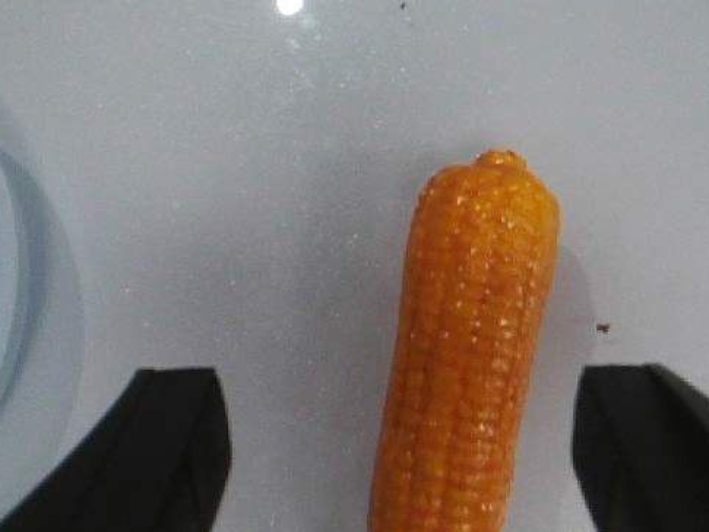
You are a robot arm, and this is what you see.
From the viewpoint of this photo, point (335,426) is 24.5 cm away.
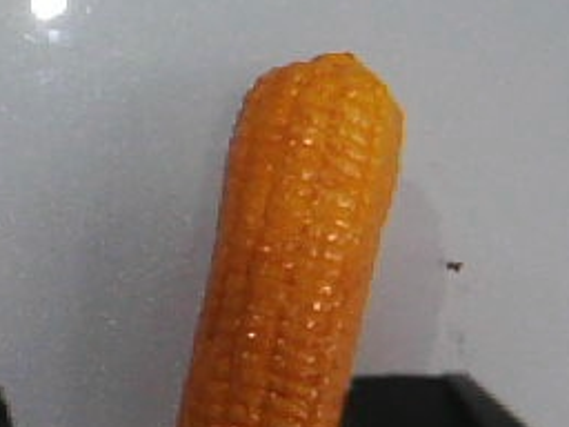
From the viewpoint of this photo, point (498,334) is 30.5 cm away.
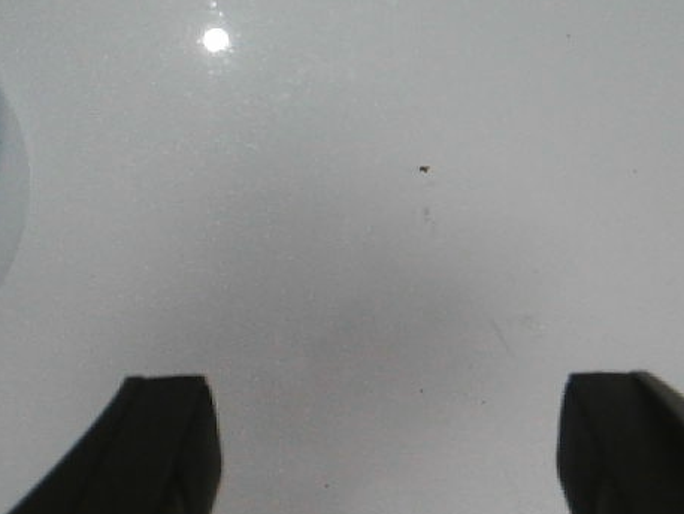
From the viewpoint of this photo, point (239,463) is 30.7 cm away.
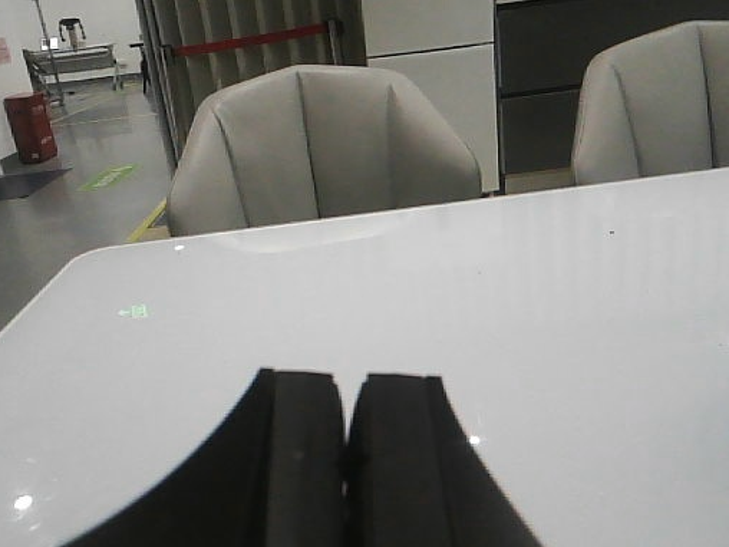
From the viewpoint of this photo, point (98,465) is 46.1 cm away.
